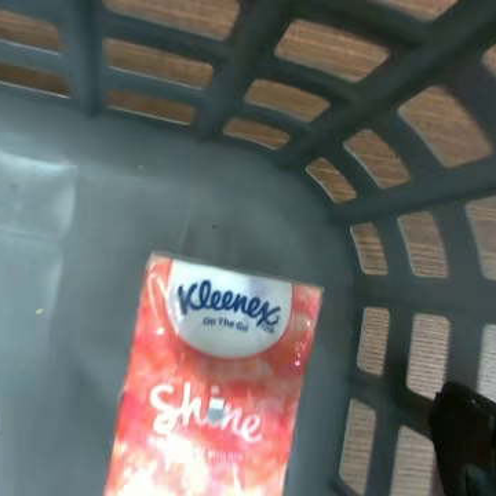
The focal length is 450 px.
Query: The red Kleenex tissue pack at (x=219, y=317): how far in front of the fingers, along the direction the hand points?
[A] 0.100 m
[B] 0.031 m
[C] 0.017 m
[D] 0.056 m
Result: [B]
